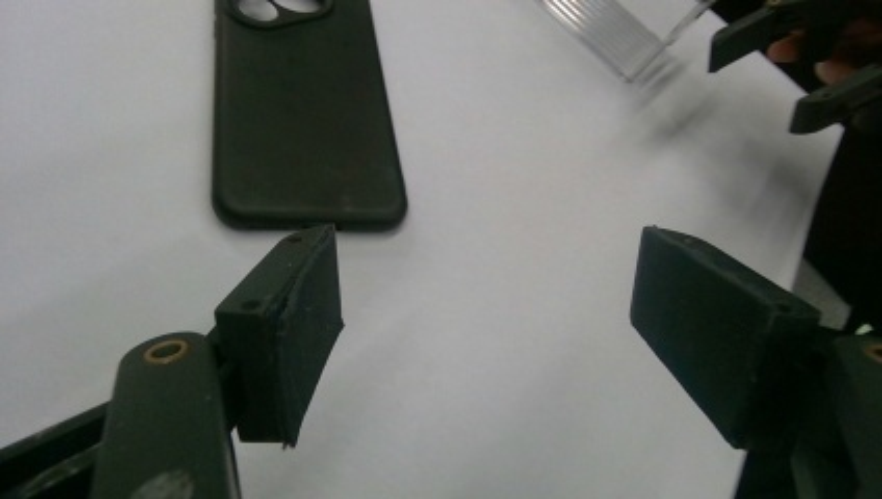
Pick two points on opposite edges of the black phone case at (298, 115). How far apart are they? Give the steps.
Physical size ≈ 7.6 cm
Opposite edges: (215, 115), (390, 115)
Apparent size = 390 − 215 = 175 px
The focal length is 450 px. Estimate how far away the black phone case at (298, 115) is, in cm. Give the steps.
Distance = focal length × physical size / apparent size = 450 × 7.6 / 175 = 19.5 cm
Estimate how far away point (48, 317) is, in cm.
13.7
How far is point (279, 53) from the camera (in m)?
0.208
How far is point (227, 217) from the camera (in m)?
0.169
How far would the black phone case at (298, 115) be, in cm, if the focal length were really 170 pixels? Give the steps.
Distance = focal length × physical size / apparent size = 170 × 7.6 / 175 = 7.4 cm
